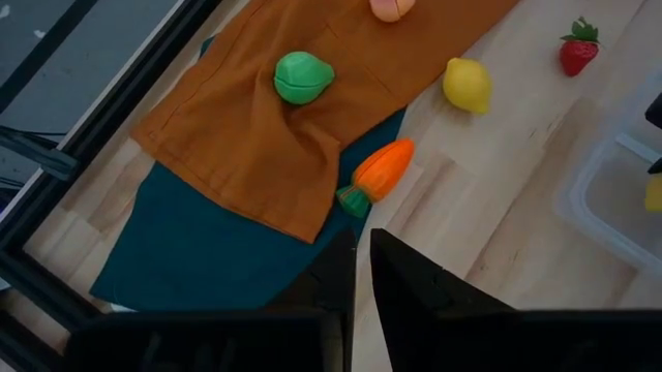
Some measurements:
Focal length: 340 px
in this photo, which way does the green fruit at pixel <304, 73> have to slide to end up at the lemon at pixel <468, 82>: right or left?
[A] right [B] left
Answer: A
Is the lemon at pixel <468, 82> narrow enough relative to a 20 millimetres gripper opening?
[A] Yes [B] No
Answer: B
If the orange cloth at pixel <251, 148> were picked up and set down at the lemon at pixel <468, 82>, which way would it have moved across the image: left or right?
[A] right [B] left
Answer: A
